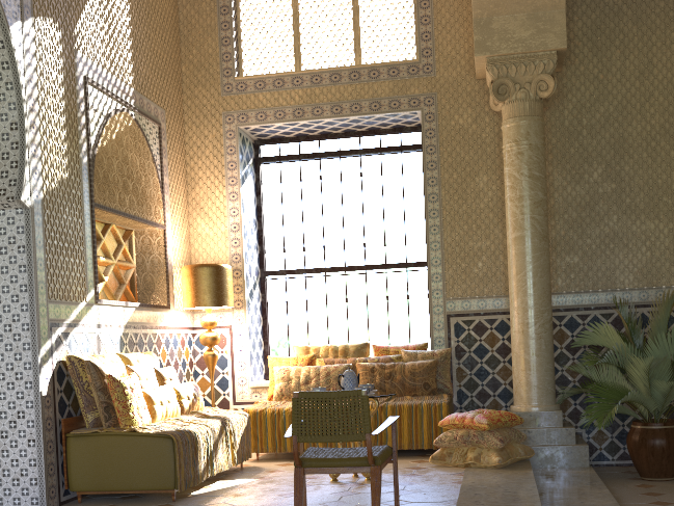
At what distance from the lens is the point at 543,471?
11638mm

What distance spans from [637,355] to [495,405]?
2.38 m

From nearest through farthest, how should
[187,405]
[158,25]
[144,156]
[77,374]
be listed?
1. [77,374]
2. [187,405]
3. [144,156]
4. [158,25]

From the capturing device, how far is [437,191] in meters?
13.8

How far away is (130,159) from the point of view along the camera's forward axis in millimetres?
12250

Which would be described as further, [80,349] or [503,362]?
[503,362]

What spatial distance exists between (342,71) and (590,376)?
5845mm

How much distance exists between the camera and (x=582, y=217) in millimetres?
13393

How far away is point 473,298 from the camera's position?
13.6 m

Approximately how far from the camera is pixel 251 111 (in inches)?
567

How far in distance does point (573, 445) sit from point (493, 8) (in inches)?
232

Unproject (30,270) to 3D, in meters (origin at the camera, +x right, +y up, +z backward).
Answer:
(-3.11, -0.18, -9.38)

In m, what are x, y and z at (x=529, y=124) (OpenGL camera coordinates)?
(2.60, 1.72, -12.74)

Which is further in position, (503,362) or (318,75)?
(318,75)

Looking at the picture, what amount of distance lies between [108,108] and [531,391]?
6625 mm

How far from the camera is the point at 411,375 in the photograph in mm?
12827

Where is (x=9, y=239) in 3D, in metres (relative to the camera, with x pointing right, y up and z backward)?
(-3.34, 0.13, -9.47)

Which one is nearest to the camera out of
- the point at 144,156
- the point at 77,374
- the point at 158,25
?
the point at 77,374

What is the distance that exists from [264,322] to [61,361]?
18.0ft

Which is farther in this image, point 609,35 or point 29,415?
point 609,35

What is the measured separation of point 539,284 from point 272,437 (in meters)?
4.22

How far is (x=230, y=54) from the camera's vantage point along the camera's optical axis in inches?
572

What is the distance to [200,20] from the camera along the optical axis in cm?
1467
